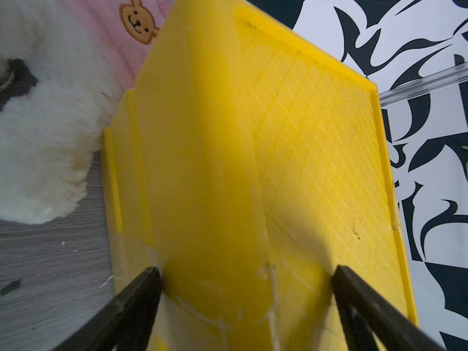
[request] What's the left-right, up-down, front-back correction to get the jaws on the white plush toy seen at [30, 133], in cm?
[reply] 14.9 cm left, then 4.4 cm up, then 7.1 cm forward
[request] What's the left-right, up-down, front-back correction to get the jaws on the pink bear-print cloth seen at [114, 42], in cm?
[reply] 11.0 cm left, then 10.0 cm up, then 13.3 cm forward
